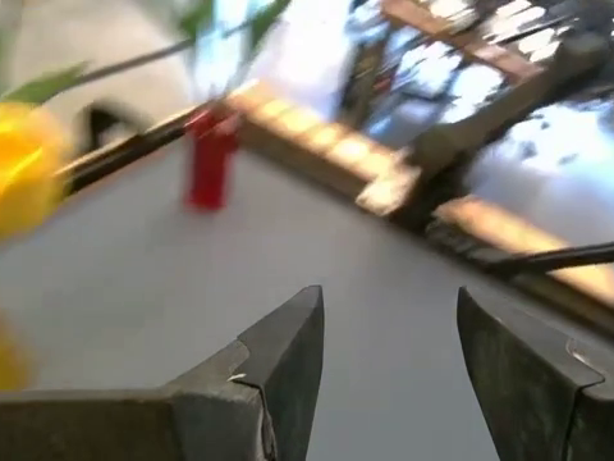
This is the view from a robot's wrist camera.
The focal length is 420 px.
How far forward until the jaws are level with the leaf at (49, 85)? ~13.7 cm
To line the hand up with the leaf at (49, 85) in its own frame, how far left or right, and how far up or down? Left: 17.4 cm / up: 5.6 cm
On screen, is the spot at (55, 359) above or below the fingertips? Below
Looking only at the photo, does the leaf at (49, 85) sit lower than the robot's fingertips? No
